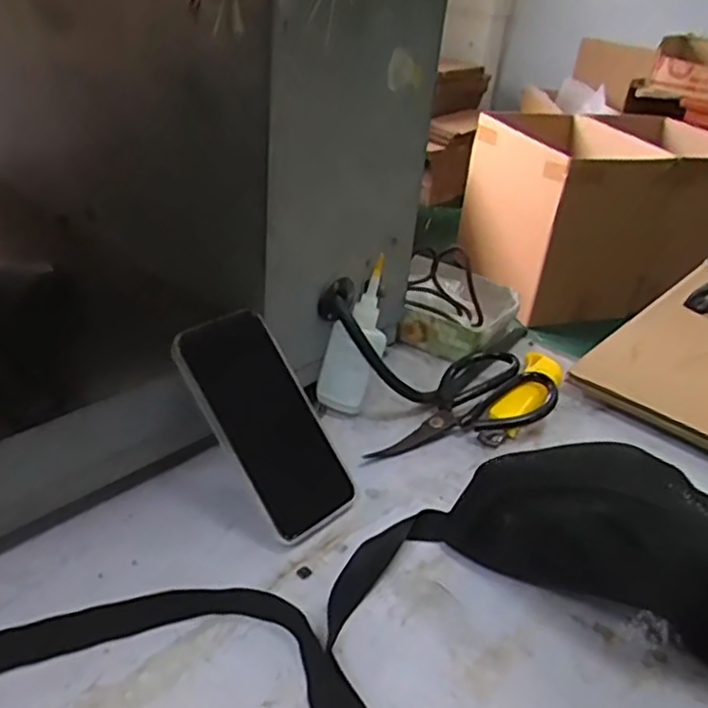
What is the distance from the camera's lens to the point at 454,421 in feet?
2.003

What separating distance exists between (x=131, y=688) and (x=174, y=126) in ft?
1.310

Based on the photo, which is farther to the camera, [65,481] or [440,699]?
[65,481]

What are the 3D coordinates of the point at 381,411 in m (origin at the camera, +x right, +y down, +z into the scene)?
(0.025, 0.052, 0.629)

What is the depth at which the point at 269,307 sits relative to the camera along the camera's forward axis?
544mm

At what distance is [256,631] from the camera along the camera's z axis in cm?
42.5

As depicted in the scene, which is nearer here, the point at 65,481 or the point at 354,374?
the point at 65,481

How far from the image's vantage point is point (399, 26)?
52.5 centimetres

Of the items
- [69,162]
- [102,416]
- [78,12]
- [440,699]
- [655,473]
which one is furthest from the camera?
[69,162]

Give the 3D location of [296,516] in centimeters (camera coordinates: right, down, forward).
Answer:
(-4.0, 11.2, 48.5)

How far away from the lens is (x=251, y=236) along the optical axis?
0.516 metres

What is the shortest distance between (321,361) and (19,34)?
0.413 metres

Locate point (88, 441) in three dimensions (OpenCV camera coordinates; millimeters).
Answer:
(-167, 55, 443)

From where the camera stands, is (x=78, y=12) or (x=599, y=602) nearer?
(x=599, y=602)

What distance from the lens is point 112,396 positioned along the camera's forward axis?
456 millimetres

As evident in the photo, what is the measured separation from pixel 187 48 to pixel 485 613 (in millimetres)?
438

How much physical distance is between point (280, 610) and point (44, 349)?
23.3 centimetres

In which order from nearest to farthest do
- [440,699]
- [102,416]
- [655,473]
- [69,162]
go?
[440,699] < [102,416] < [655,473] < [69,162]

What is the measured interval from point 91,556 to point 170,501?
70 mm

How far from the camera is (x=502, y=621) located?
0.443 metres

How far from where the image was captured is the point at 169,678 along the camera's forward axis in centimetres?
39.3

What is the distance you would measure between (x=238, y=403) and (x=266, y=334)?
0.064 m

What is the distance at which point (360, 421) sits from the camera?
61.4 centimetres
